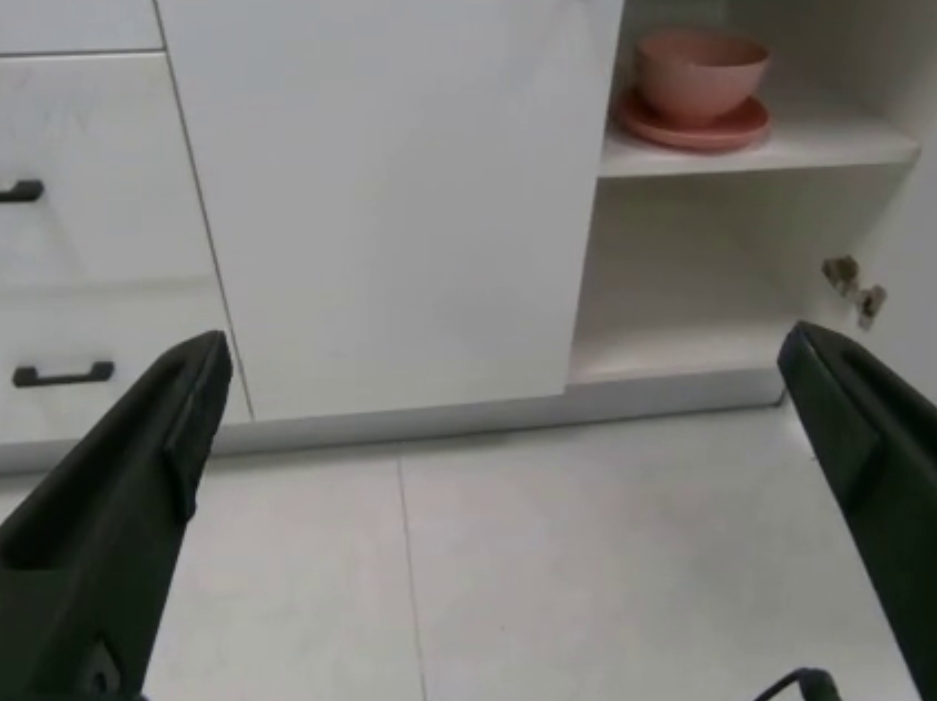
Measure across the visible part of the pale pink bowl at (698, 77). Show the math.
Physical size ≈ 13.1 cm
Edges: (636, 77), (762, 77)
Size in the image = 762 - 636 = 126 px
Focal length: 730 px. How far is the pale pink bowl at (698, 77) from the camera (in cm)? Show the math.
Distance = focal length * physical size / size in the image = 730 * 13.1 / 126 = 75.9 cm
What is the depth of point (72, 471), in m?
0.09
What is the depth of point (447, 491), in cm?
92.3
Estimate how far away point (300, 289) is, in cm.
76.0
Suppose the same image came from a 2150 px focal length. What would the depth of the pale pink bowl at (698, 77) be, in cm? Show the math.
Distance = focal length * physical size / size in the image = 2150 * 13.1 / 126 = 223.5 cm
